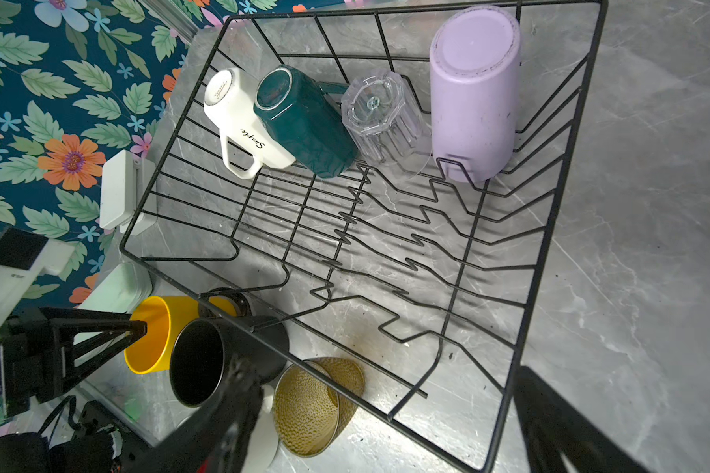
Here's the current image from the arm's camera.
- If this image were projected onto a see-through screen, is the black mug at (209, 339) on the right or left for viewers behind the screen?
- Right
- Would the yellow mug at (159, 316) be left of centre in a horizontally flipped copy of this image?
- No
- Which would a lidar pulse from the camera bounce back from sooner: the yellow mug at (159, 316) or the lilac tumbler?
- The lilac tumbler
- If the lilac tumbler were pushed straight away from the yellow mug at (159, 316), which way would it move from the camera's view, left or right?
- Right
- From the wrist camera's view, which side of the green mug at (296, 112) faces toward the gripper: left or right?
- Right
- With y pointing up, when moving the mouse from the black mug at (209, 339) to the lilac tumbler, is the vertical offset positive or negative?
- Positive
